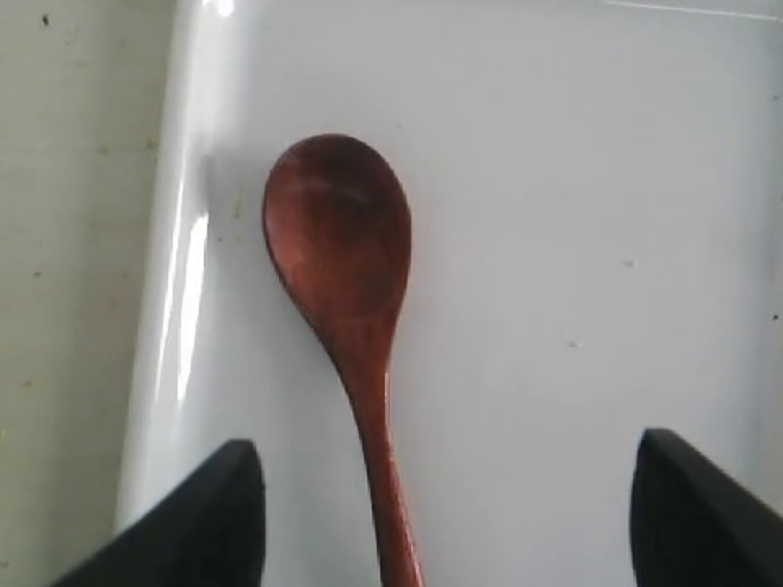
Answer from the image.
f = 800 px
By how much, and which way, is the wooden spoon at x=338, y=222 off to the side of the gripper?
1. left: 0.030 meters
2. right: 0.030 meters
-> 1
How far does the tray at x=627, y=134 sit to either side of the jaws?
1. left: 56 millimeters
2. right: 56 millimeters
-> 2
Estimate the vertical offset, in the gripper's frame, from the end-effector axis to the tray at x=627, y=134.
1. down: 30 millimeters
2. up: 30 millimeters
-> 2
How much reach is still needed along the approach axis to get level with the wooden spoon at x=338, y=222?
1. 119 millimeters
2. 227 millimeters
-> 1
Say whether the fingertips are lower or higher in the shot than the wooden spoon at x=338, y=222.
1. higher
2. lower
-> 2
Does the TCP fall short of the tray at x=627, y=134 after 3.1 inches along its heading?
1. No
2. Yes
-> 2
